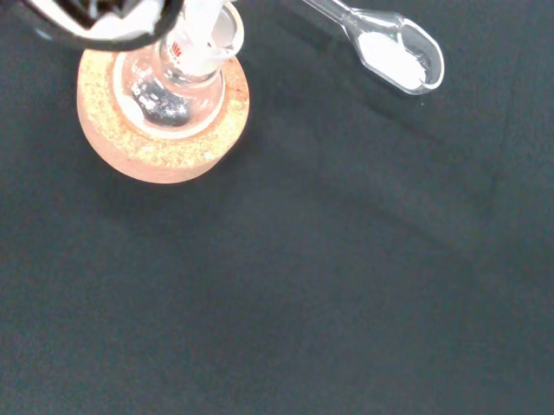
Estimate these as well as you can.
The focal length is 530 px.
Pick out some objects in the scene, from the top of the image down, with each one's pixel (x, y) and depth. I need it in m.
- clear glass scoop: [392, 46], 0.328 m
- white powder: [389, 57], 0.330 m
- round-bottom glass flask: [173, 87], 0.226 m
- cork ring stand: [138, 154], 0.238 m

